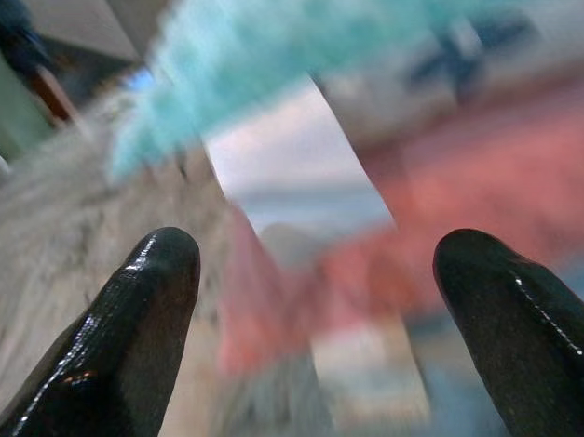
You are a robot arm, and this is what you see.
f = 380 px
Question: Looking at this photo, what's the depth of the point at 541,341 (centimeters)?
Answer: approximately 6.3 centimeters

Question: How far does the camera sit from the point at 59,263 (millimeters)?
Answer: approximately 906 millimeters

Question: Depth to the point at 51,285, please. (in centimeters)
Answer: approximately 84.1 centimeters

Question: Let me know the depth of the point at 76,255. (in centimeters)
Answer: approximately 91.1 centimeters

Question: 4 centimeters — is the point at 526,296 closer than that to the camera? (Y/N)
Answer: N

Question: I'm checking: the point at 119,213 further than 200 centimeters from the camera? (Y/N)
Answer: N

